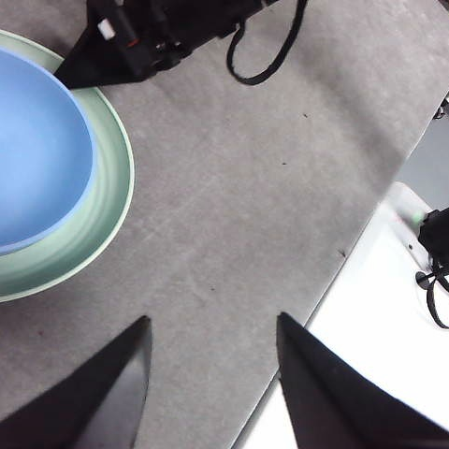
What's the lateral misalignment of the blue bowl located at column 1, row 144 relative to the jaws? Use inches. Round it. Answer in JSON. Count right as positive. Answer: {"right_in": -6}
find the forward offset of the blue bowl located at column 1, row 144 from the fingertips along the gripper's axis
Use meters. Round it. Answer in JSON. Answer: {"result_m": 0.19}
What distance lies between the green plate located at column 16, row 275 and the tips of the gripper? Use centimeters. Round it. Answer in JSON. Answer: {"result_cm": 19}
